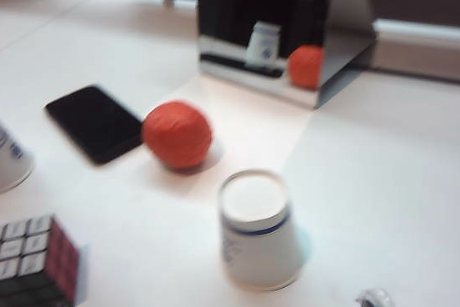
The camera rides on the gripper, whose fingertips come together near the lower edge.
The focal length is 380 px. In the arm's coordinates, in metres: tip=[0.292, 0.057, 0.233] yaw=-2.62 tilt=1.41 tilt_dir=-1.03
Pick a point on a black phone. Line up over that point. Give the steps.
Black phone: pixel (97, 122)
Where the gripper would land: below the image
Gap right in the image: about -0.213 m
Gap up in the image: about 0.345 m
Image right, in the arm's axes = (cos(yaw), sin(yaw)) = (cos(-2.62), sin(-2.62)) = (-0.867, -0.498)
Image up, in the arm's axes = (-sin(yaw), cos(yaw)) = (0.498, -0.867)
Move = gap right * image right + gap up * image up = -0.213 * (-0.867, -0.498) + 0.345 * (0.498, -0.867) = (0.356, -0.193) m
New position = tip + move = (0.292, 0.057) + (0.356, -0.193) = (0.648, -0.136) m
Distance to move = sqrt(0.356^2 + (-0.193)^2) = 0.405 m
Lined up before moving (within 0.02 m)? 0.405 >= 0.02, so no
